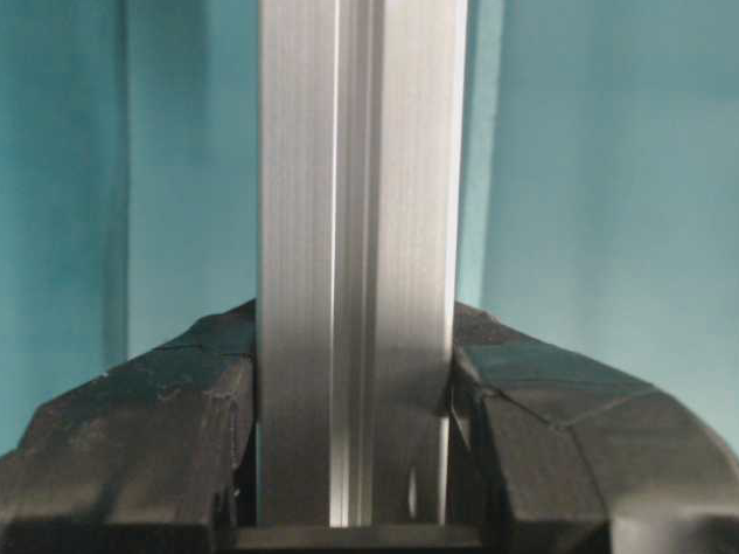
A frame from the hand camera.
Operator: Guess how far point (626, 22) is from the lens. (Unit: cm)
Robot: 36.4cm.
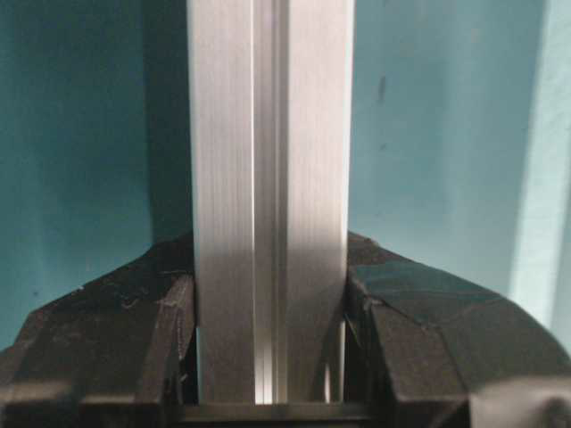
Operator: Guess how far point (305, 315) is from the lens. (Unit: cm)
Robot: 11.0cm.
